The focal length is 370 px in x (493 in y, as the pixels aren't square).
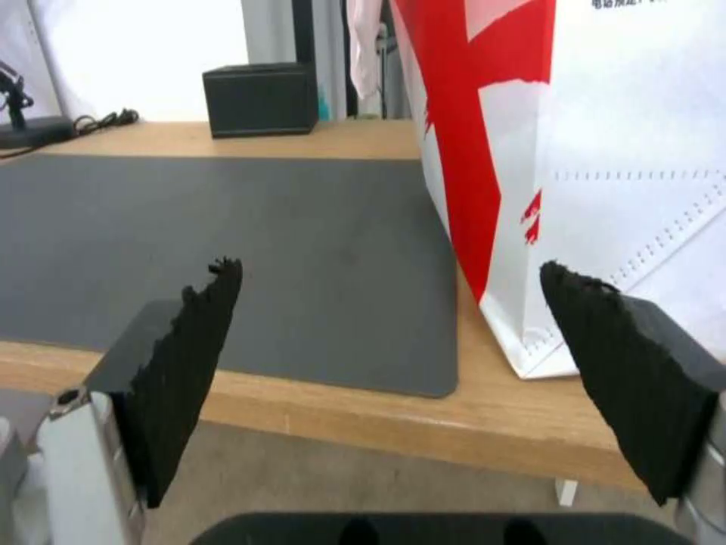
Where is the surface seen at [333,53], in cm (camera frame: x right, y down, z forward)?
(-11.9, -63.5, 142.3)

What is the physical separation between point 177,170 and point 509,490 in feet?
3.388

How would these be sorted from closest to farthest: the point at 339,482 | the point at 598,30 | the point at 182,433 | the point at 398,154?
1. the point at 182,433
2. the point at 598,30
3. the point at 398,154
4. the point at 339,482

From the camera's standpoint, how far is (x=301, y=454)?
116.7cm

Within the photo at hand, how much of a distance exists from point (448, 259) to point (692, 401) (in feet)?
0.945

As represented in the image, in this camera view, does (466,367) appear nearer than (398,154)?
Yes

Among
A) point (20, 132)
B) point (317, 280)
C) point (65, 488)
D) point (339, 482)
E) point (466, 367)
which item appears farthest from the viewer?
point (339, 482)

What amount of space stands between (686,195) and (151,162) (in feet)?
2.277

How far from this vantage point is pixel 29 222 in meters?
0.459

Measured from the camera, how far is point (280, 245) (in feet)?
1.296

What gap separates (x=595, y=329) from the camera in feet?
0.326

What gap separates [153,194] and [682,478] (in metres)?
0.580

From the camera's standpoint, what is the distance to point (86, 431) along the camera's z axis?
0.216 feet

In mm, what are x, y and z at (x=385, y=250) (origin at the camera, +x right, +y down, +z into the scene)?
(22, -16, 378)

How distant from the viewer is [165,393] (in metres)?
0.083

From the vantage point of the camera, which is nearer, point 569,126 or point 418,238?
point 569,126

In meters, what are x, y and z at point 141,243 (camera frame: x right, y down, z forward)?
(-0.249, -0.024, 0.410)

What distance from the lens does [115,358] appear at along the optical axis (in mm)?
80

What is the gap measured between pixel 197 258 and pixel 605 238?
1.157ft

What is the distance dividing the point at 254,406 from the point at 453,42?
0.216 meters

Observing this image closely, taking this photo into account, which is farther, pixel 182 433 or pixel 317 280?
pixel 317 280

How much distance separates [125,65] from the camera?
0.907 m

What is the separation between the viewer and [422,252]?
372 millimetres
